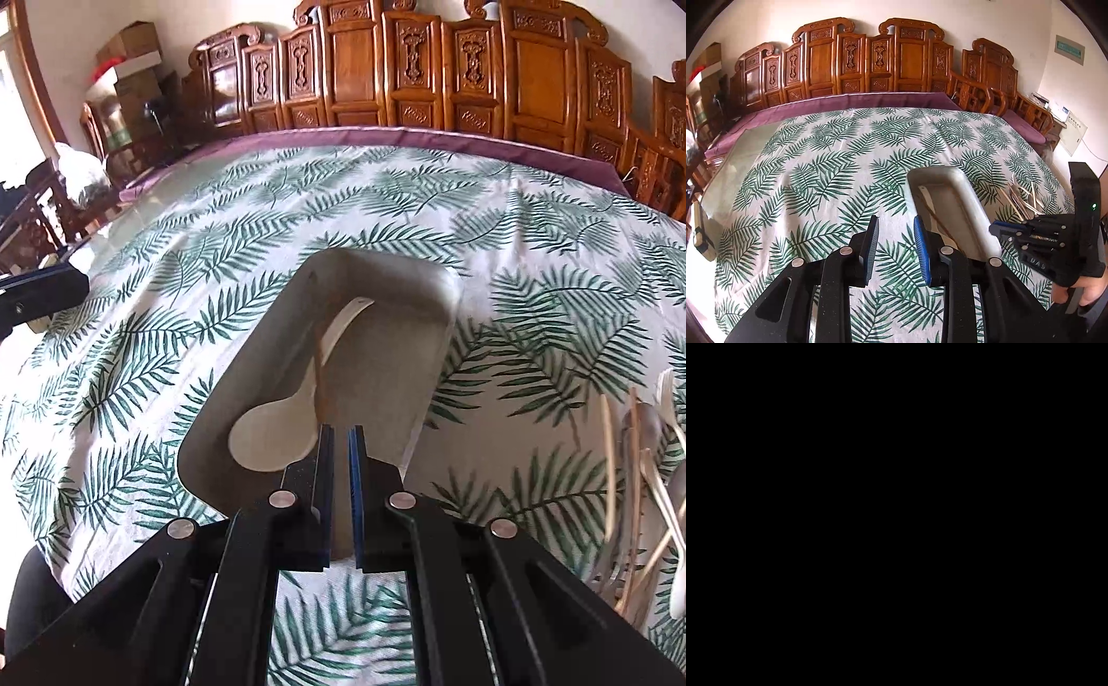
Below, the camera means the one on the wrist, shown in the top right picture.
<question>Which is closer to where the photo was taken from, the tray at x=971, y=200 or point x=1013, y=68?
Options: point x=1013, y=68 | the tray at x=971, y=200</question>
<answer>the tray at x=971, y=200</answer>
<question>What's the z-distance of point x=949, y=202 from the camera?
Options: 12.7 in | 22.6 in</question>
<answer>12.7 in</answer>
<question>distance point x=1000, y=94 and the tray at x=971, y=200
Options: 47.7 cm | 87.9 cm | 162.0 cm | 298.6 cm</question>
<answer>87.9 cm</answer>
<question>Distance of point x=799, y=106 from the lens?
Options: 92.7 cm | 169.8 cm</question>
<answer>92.7 cm</answer>
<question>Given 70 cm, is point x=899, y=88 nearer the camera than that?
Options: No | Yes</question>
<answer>No</answer>
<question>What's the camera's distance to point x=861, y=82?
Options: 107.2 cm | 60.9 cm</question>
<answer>107.2 cm</answer>
